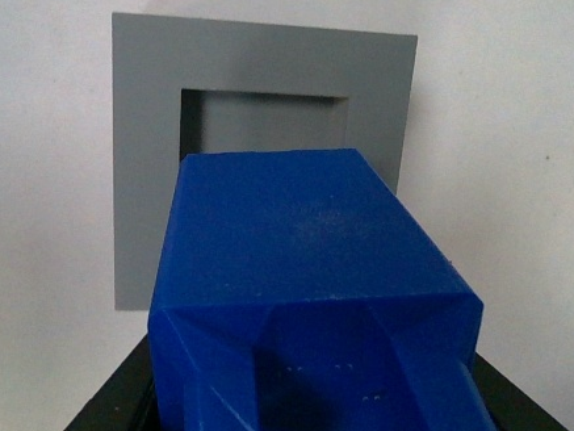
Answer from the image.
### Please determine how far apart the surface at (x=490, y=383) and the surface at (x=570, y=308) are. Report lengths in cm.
26.9 cm

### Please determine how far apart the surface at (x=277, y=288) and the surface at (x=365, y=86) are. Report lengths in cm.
10.5 cm

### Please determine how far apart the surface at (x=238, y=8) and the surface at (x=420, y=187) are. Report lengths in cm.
12.4 cm

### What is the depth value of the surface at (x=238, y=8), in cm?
22.5 cm

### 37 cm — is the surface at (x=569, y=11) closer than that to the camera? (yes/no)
Yes

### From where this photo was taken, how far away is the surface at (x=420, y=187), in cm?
26.9 cm

